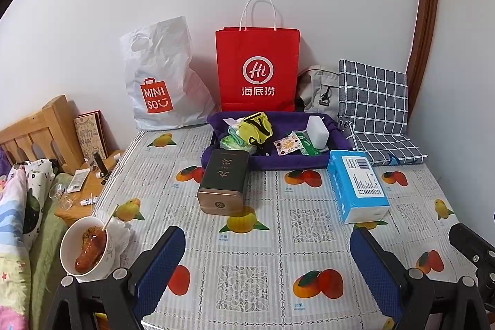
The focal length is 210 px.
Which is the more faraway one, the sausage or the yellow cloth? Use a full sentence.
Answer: Looking at the sausage and the yellow cloth, the one further back is the yellow cloth.
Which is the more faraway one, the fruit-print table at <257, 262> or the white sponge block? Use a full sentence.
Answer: Looking at the fruit-print table and the white sponge block, the one further back is the white sponge block.
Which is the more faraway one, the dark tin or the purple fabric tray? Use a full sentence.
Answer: Looking at the dark tin and the purple fabric tray, the one further back is the purple fabric tray.
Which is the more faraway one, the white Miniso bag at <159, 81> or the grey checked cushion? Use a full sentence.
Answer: Looking at the white Miniso bag at <159, 81> and the grey checked cushion, the one further back is the grey checked cushion.
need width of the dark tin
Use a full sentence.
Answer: The physical width of the dark tin comes out to 0.080 m.
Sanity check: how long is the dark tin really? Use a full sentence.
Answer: At full length, the dark tin measures close to 0.132 m.
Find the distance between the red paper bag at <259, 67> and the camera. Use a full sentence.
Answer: The camera is separated from the red paper bag at <259, 67> by 0.549 m.
